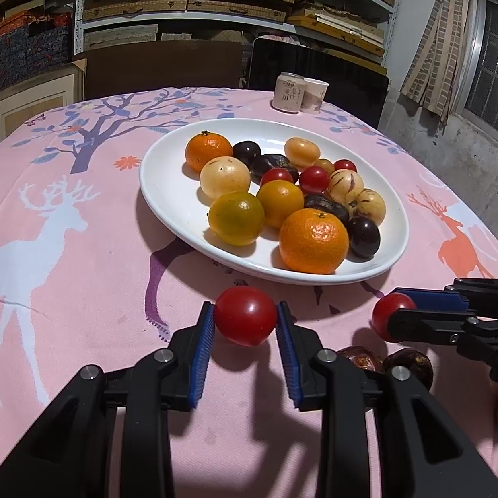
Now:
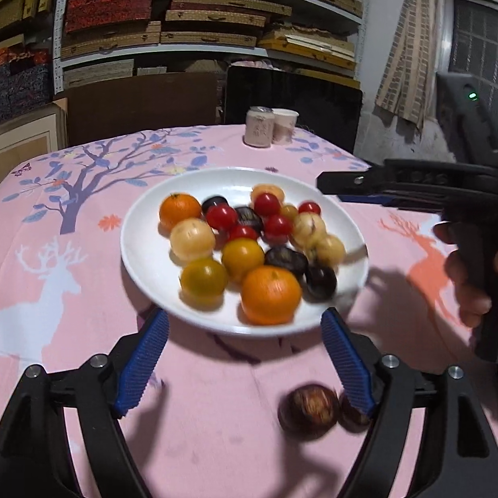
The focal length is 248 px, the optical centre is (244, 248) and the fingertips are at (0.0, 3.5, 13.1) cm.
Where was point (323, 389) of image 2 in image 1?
[369, 355]
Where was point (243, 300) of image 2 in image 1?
[281, 243]
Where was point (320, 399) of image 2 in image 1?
[367, 365]
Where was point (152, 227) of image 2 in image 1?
[176, 166]
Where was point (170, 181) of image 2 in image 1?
[197, 124]
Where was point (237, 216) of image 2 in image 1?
[272, 161]
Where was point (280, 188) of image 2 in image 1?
[315, 144]
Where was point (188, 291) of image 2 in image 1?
[217, 229]
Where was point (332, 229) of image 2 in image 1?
[370, 188]
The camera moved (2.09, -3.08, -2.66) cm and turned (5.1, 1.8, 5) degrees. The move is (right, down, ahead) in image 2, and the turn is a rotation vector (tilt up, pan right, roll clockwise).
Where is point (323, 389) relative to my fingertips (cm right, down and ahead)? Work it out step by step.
Same point in image 1: (369, 355)
Lens distortion: too large to triangulate
Estimated depth ≈ 14.3 cm
Right of the camera ≈ 5.4 cm
Down from the camera ≈ 9.6 cm
From the fingertips = (right, down, depth) - fingertips = (5.4, 9.6, 14.3) - (0.0, 3.5, 13.1) = (5.4, 6.1, 1.2) cm
Between the fingers? no
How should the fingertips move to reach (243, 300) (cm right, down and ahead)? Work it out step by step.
Same point in image 1: (281, 243)
Lens distortion: small
Corrected for the turn = (281, 243) rotated by (-5.1, -1.8, -5) degrees = (274, 262)
Disparity in y = 262 - 300 = -38 px
Pixels from centre = 262 - 248 = 14 px
Depth = (focal length · move down - pixels from centre · move ahead) / disparity = (248 · (-3.08) - 14 · (-2.66)) / (-38) = (-763.84 - (-37.24)) / (-38) = -726.6 / (-38) = 19.1 cm
Right of the camera = (x - centre x) · depth / focal length = (243 - 244) · 19.1 / 248 = -0.1 cm
Down from the camera = (y - centre y) · depth / focal length = (300 - 248) · 19.1 / 248 = 4.0 cm
From the fingertips = (right, down, depth) - fingertips = (-0.1, 4.0, 19.1) - (0.0, 3.5, 13.1) = (-0.1, 0.5, 6.0) cm
Between the fingers? no
